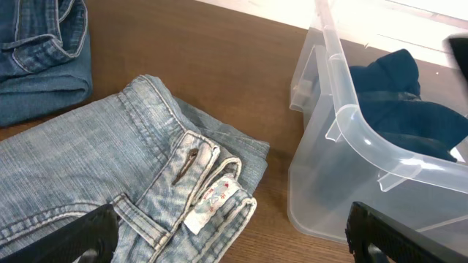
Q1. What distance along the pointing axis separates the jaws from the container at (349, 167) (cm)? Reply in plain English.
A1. Approx. 5.2 cm.

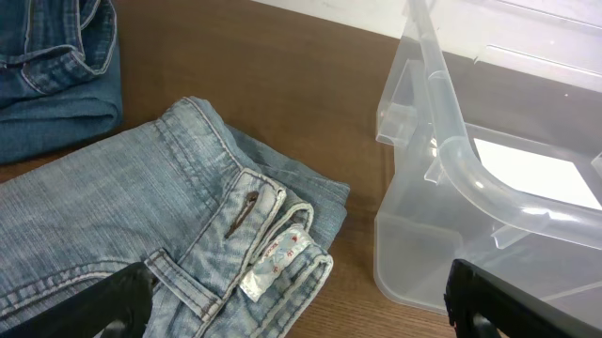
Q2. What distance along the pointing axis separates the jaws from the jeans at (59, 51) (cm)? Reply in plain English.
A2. Approx. 17.7 cm.

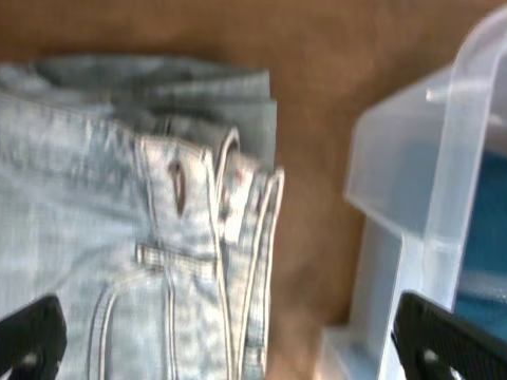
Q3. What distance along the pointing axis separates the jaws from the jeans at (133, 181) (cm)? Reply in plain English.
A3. Approx. 11.4 cm.

